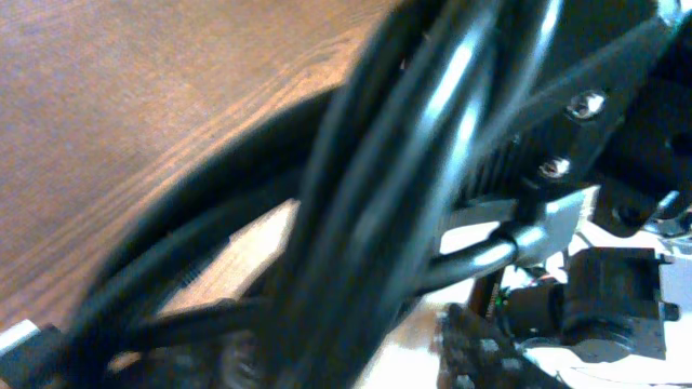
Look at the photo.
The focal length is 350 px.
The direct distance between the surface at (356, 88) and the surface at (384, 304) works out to 4 centimeters.
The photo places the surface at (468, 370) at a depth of 8 centimeters.
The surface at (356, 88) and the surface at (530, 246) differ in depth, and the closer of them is the surface at (356, 88).
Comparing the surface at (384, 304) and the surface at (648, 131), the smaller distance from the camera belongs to the surface at (384, 304).
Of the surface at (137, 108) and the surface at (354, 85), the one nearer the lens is the surface at (354, 85).
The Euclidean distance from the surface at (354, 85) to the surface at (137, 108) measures 30 centimeters.
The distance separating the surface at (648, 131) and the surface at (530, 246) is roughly 5 centimeters.
